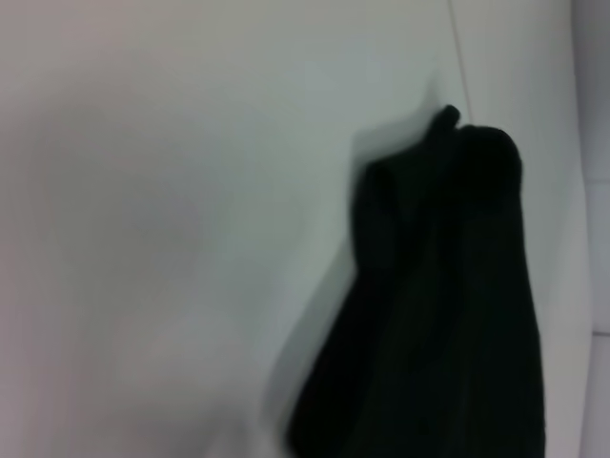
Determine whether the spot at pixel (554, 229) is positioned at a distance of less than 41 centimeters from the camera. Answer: No.
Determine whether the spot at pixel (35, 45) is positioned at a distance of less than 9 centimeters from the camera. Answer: No.
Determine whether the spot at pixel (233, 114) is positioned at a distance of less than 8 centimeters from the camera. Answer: No.
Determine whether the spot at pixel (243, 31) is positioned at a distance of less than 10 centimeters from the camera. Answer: No.
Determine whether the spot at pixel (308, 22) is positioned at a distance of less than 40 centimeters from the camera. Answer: Yes.
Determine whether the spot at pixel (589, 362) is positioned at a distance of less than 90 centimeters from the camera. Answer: No.
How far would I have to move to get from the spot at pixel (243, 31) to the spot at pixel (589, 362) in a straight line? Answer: 115.4 centimeters.
